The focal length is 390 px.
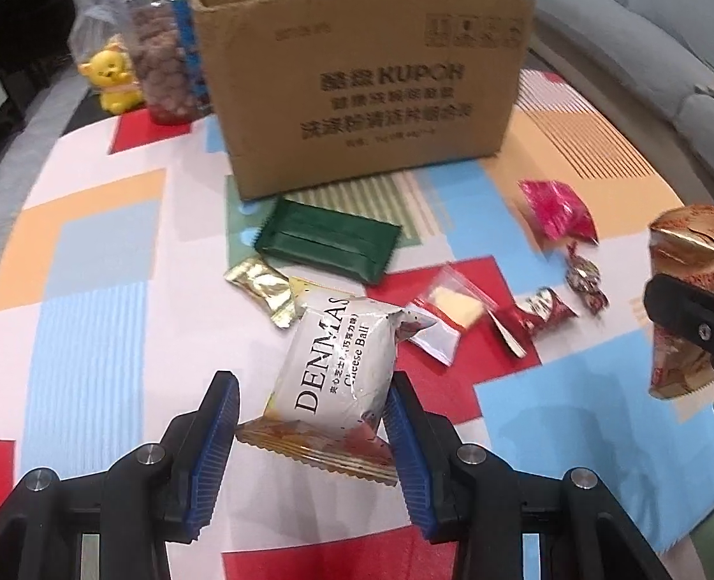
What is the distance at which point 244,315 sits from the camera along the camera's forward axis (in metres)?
0.237

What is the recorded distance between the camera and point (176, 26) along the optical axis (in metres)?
0.268

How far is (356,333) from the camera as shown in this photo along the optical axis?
106 millimetres

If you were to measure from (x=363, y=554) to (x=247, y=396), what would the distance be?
0.108m

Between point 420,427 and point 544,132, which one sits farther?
point 544,132

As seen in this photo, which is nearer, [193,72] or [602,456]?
[602,456]

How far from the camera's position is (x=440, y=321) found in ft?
0.738

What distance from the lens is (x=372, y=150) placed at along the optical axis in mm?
279

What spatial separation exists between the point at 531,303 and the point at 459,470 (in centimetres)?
17.5

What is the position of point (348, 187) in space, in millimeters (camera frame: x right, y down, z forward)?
(-6, -80, 299)

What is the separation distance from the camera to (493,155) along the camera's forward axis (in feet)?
1.084

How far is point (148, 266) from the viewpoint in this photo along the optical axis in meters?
0.255

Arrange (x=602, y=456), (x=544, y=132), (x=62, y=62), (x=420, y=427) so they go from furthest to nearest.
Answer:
(x=62, y=62) → (x=544, y=132) → (x=602, y=456) → (x=420, y=427)

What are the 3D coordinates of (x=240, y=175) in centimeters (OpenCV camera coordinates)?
(-8.0, -8.0, 25.8)

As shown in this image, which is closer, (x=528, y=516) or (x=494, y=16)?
(x=528, y=516)

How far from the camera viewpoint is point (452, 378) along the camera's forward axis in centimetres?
21.8

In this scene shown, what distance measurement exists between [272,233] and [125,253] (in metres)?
0.119

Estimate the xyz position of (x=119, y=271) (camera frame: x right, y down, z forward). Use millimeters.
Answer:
(-174, -13, 252)

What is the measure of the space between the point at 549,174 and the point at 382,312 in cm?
29.5

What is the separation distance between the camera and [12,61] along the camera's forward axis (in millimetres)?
1010

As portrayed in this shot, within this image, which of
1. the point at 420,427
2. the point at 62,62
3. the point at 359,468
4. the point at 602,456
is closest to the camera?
the point at 420,427

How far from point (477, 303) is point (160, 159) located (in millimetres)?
301

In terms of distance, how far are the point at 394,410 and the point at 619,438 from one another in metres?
0.195
